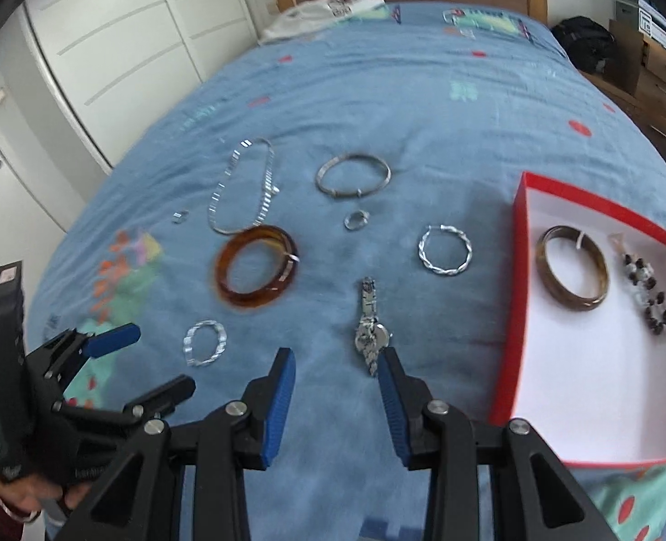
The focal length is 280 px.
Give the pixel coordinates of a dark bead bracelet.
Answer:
(650, 301)

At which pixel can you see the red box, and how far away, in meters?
[518, 320], 0.134 meters

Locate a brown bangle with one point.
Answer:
(573, 267)

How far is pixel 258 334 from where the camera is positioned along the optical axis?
0.640ft

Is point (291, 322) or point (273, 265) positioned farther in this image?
point (273, 265)

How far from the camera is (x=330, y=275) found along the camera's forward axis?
204 mm

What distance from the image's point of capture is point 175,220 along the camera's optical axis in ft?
0.96

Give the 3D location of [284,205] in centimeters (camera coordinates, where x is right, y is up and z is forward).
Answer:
(-4.6, 6.1, 25.6)

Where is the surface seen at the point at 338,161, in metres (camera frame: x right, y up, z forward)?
(0.006, 0.113, 0.275)

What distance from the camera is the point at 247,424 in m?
0.07

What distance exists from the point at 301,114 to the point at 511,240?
32.1 cm

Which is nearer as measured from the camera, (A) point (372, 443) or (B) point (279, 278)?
(A) point (372, 443)

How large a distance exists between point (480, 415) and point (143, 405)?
0.640 ft

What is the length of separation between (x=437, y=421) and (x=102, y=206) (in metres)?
0.62

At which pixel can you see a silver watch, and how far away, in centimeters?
[368,328], 17.5 centimeters

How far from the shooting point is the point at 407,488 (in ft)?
0.39

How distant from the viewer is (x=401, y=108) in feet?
1.04

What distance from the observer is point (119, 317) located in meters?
0.24

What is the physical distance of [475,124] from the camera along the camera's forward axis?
0.28 meters

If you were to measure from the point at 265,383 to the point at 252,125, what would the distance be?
0.40 meters

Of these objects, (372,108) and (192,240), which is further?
(372,108)
